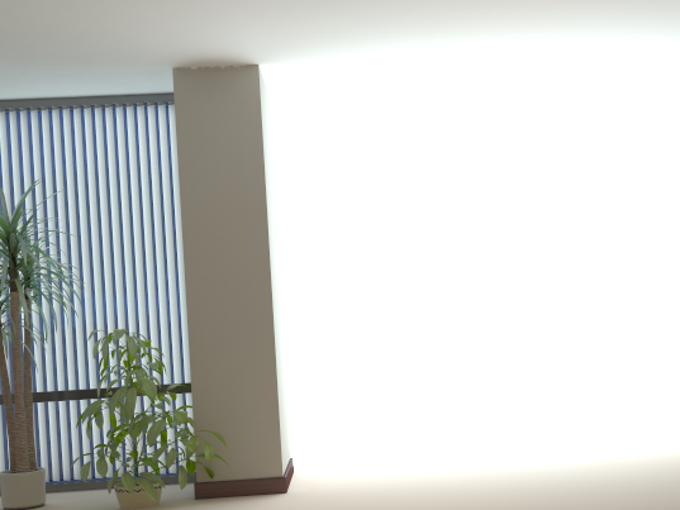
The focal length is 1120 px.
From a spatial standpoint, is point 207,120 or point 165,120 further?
point 165,120

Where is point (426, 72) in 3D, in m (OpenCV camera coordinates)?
(0.66, -1.38, 8.55)

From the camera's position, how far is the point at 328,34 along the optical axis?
7.31 m

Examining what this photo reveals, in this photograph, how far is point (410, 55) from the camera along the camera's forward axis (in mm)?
7955

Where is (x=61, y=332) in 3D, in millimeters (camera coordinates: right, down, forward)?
(-2158, 609, 8894)

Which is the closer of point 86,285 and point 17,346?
point 17,346

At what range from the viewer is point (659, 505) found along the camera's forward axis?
6377 millimetres

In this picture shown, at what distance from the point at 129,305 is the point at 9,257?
3.91ft

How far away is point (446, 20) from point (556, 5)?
701 millimetres

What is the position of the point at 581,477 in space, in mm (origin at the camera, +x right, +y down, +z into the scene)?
(1690, 1559, 7634)

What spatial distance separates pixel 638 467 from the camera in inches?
312

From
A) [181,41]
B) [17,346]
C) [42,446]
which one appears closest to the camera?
[181,41]

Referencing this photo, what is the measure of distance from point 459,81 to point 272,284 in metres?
2.28

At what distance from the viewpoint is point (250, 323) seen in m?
7.96

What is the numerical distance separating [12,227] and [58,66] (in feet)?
3.78

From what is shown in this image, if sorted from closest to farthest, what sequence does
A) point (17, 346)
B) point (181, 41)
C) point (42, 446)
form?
point (181, 41), point (17, 346), point (42, 446)

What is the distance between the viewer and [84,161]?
29.7 ft

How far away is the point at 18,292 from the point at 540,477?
12.8 feet

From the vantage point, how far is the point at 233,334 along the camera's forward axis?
796 cm

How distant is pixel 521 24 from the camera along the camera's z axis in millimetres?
7236

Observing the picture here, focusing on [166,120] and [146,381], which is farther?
[166,120]

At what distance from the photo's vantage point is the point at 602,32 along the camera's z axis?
7516 millimetres

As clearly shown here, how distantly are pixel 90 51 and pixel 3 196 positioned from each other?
1.23 m
